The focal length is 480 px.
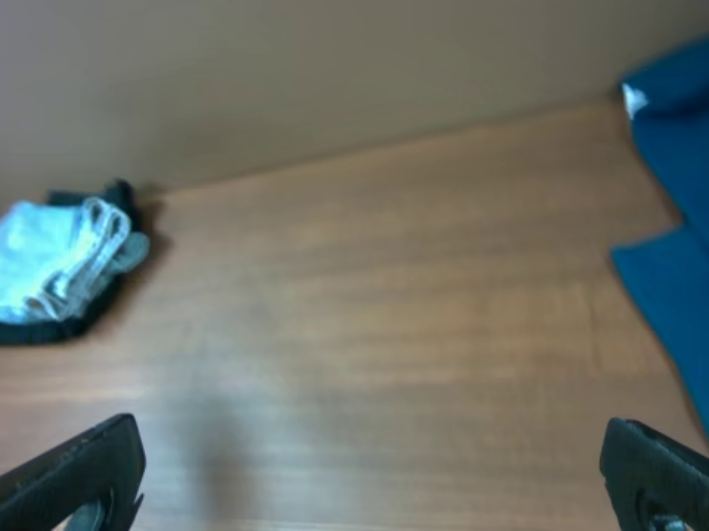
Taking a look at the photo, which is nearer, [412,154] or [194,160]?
[412,154]

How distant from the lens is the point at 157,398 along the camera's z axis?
569 mm

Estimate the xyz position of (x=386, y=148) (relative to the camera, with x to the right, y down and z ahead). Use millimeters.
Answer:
(48, -175, 711)

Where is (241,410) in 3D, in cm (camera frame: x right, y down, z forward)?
(-11.9, 15.5, 51.6)

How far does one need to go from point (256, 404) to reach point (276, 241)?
23.8cm

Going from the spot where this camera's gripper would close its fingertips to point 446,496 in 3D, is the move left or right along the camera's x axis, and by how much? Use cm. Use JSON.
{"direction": "right", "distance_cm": 7.2}

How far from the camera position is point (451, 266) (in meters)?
0.536

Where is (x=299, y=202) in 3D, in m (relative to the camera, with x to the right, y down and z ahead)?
(-0.079, -0.091, 0.703)

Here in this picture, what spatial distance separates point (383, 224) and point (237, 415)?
28.4cm

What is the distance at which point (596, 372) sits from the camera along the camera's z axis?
1.342 ft

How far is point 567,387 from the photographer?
0.410 m

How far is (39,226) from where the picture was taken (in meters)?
0.797

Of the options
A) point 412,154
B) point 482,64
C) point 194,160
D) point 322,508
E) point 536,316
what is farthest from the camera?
point 194,160

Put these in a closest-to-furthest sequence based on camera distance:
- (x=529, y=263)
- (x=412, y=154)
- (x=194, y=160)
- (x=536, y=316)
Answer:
(x=536, y=316) < (x=529, y=263) < (x=412, y=154) < (x=194, y=160)

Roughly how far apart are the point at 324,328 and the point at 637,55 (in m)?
0.505

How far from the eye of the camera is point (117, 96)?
27.39 inches

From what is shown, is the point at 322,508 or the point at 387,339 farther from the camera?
the point at 387,339

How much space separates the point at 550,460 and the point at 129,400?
0.471 meters

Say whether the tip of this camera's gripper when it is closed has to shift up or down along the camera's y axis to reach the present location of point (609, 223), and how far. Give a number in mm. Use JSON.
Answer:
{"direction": "up", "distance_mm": 80}

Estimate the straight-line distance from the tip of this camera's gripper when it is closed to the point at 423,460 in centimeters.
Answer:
35.5

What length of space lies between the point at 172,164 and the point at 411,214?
16.70 inches

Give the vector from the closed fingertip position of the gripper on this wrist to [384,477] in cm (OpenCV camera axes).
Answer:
(2.2, 15.2, 32.6)

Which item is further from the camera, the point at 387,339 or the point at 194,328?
the point at 194,328

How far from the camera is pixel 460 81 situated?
2.033 feet

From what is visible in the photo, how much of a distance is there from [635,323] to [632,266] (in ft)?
0.199

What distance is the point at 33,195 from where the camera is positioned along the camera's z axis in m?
0.895

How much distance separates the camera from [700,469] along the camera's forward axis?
67 mm
